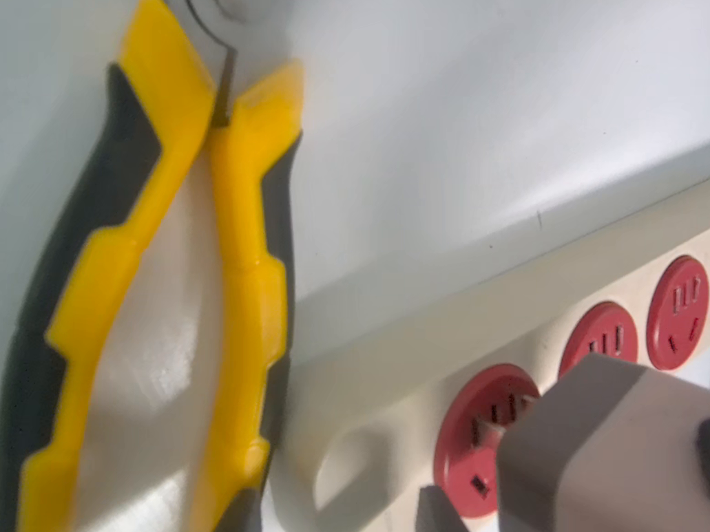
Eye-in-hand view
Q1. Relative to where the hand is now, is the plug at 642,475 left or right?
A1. right

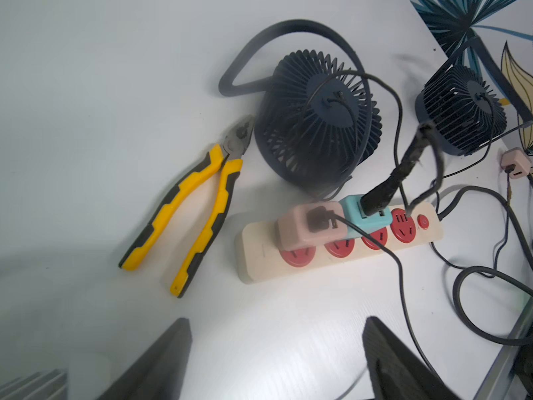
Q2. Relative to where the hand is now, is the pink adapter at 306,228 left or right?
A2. right

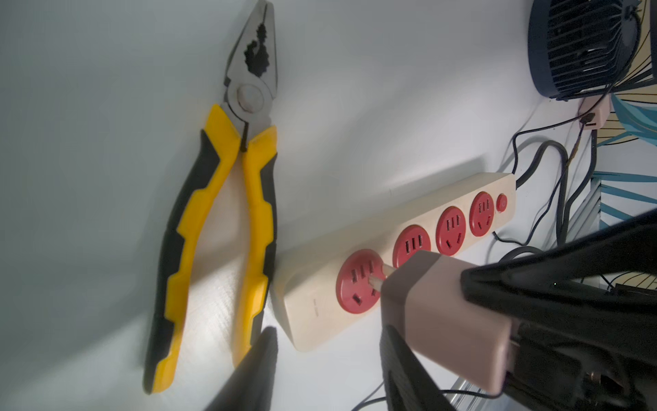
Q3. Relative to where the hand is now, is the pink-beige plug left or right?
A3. right

